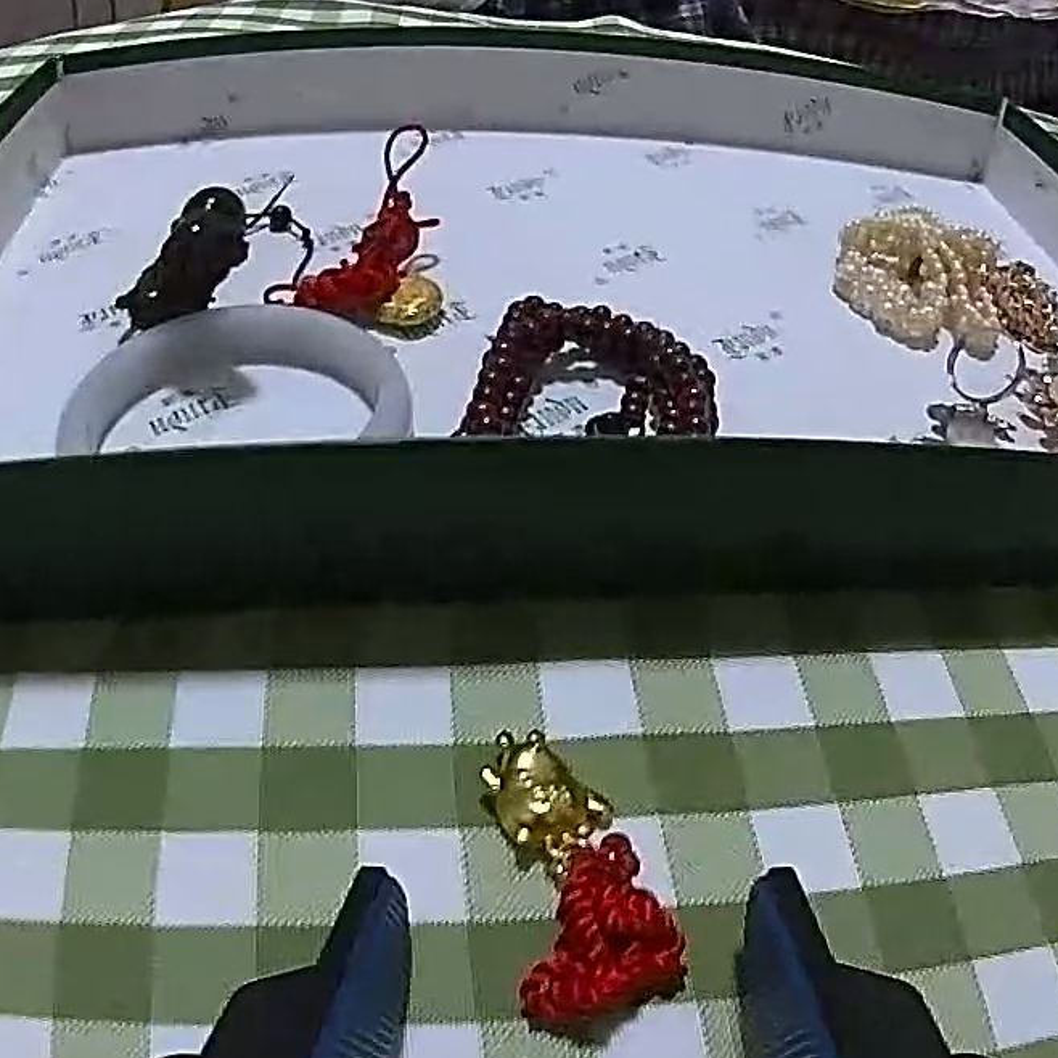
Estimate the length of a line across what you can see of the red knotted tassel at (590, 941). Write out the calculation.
Physical span ~ 2.0 cm
Edges: (564, 870), (617, 1012)
Span in the image = sqrt((617 - 564)**2 + (1012 - 870)**2) = 152 px
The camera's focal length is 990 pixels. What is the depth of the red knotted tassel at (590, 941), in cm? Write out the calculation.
Depth = focal length * physical span / span in the image = 990 * 2.0 / 152 = 13.0 cm
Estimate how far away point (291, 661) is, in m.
0.153
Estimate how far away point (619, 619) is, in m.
0.166
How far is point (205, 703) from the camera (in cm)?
14.6
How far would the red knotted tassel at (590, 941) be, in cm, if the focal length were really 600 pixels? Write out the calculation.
Depth = focal length * physical span / span in the image = 600 * 2.0 / 152 = 7.9 cm
